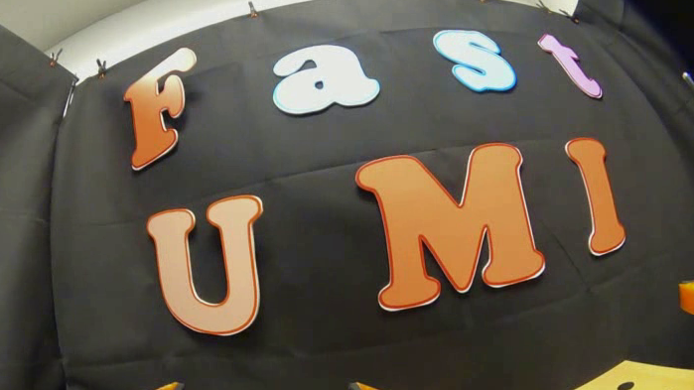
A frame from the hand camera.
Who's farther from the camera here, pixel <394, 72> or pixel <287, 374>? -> pixel <394, 72>
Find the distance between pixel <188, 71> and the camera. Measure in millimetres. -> 761
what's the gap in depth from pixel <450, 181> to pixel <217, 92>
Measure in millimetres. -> 95
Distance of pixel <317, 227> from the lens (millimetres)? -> 601
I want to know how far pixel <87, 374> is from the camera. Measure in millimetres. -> 458
